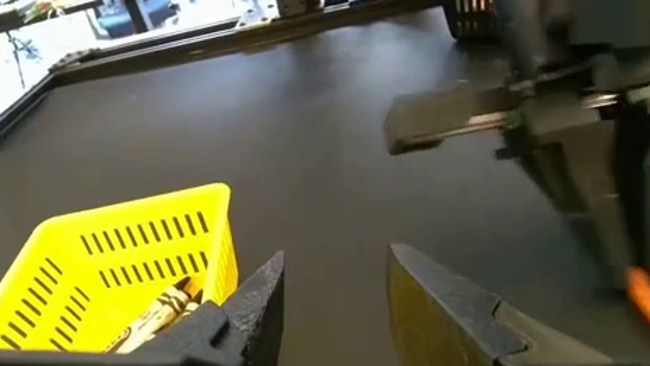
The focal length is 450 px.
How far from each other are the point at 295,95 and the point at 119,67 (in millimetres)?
313

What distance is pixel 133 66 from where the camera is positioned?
1.959 ft

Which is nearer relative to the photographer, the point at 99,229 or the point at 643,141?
the point at 643,141

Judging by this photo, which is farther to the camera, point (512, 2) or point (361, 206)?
point (361, 206)

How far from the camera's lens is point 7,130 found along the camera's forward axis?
0.516 meters

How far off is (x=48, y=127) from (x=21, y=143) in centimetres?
3.4

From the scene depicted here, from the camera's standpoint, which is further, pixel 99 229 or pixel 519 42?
pixel 99 229

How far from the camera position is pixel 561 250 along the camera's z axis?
234mm

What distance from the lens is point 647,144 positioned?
0.191 meters

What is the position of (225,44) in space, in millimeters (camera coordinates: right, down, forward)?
(-129, -180, 576)

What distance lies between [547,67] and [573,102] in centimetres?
1.7

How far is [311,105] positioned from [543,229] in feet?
0.744

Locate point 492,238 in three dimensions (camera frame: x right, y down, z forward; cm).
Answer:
(8.8, 2.9, 24.9)

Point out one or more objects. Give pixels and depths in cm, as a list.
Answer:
- yellow basket (112,281): 25.4 cm

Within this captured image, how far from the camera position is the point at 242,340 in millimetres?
62

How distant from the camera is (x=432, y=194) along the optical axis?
0.286 meters

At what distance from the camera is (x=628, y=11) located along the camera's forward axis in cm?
14.2

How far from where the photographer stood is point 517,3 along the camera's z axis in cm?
18.9
